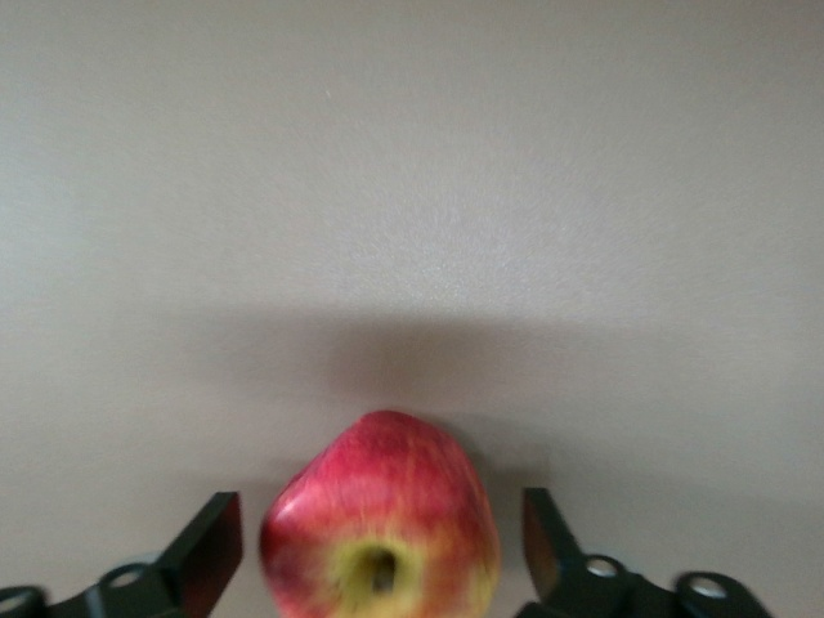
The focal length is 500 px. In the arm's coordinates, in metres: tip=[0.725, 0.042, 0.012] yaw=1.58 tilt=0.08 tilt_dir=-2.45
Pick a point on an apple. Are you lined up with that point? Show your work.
Apple: at (381, 531)
Going straight down, the gripper lands at: (384, 503)
Offset right in the image ≈ 0.005 m
Offset up in the image ≈ 0.012 m, ignoring height (the point only appears below the landing spot because of the viewpoint)
Image right, in the arm's axes = (cos(yaw), sin(yaw)) = (cos(1.58), sin(1.58)) = (-0.009, 1.000)
Image up, in the arm's axes = (-sin(yaw), cos(yaw)) = (-1.000, -0.009)
Move = offset right × image right + offset up × image up = 0.005 × (-0.009, 1.000) + 0.012 × (-1.000, -0.009) = (-0.012, 0.005) m
Goal = tip + move = (0.725, 0.042) + (-0.012, 0.005) = (0.713, 0.047) m
Distance to move = √((-0.012)² + 0.005²) = 0.013 m
Lined up (within 0.02 m)? 0.013 < 0.02, so yes
